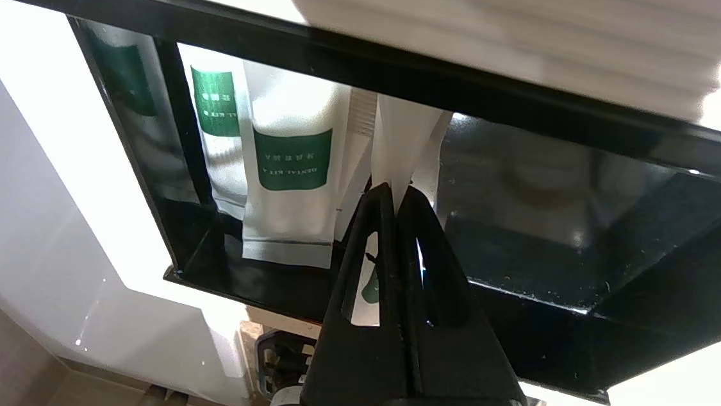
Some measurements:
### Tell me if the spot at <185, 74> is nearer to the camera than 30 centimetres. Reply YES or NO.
YES

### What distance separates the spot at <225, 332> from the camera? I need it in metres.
0.931 metres

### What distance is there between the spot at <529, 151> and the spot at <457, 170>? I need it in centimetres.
2.7 centimetres

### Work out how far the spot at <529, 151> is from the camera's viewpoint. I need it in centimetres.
15.4 centimetres

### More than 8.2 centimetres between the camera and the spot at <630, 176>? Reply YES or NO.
YES

